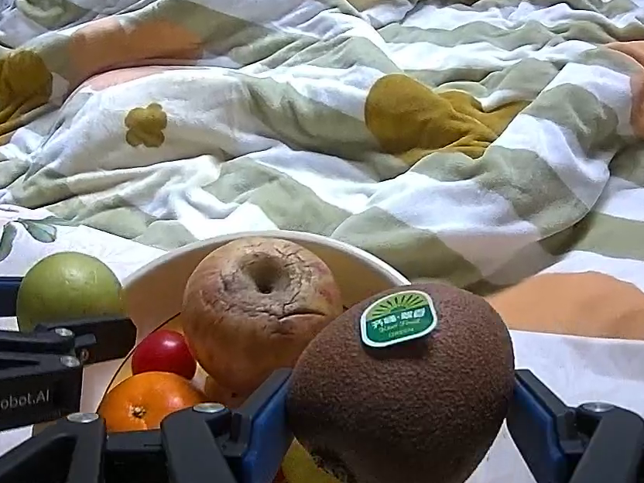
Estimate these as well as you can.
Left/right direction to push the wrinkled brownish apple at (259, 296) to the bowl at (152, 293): left.
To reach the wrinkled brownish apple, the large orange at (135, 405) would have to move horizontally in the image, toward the right.
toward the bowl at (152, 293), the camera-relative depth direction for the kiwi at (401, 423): farther
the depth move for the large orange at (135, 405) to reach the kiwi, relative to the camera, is closer
